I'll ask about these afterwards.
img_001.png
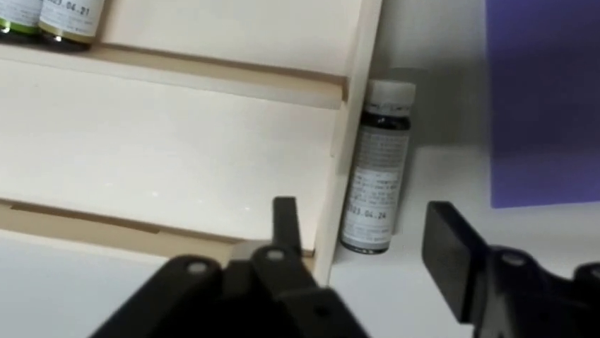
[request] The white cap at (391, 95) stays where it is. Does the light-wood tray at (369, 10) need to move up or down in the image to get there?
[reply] down
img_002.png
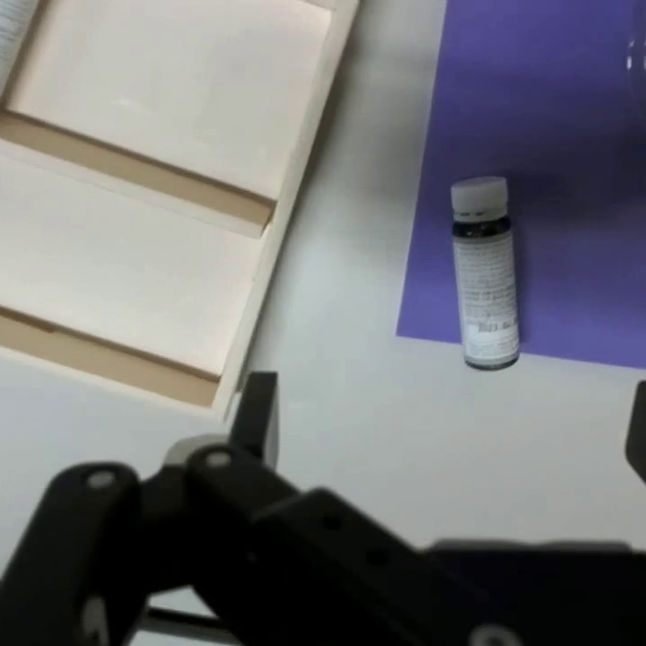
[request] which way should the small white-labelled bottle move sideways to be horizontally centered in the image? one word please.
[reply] left
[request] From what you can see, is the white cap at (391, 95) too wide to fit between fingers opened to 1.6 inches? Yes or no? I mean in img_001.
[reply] no
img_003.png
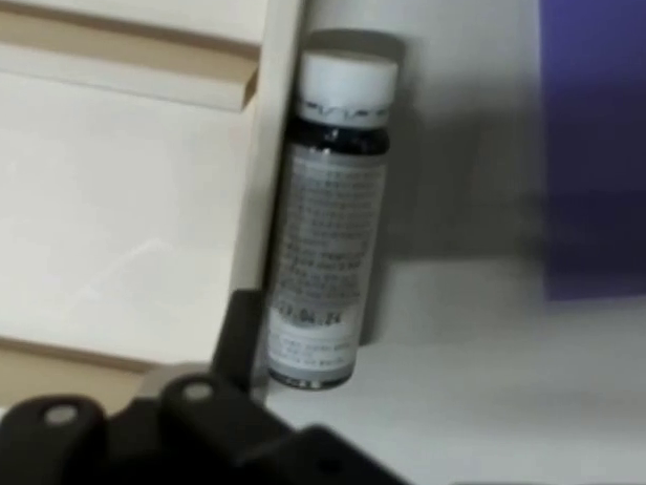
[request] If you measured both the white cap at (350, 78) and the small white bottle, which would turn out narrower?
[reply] the white cap
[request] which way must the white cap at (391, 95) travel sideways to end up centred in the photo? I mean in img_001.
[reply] left
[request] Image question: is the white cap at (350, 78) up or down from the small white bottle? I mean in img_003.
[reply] up
